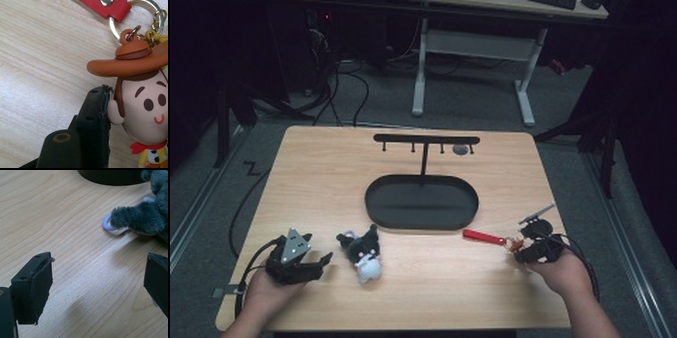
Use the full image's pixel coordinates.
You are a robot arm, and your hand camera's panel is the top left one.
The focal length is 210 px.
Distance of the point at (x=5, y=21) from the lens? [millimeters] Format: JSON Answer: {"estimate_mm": 134}
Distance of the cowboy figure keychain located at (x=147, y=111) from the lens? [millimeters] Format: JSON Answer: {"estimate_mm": 73}
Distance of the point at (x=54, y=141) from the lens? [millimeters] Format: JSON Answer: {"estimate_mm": 68}
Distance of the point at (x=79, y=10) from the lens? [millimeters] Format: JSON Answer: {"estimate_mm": 126}
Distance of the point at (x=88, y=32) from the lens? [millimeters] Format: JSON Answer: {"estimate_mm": 126}
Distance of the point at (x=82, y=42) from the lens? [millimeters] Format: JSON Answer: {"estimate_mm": 126}
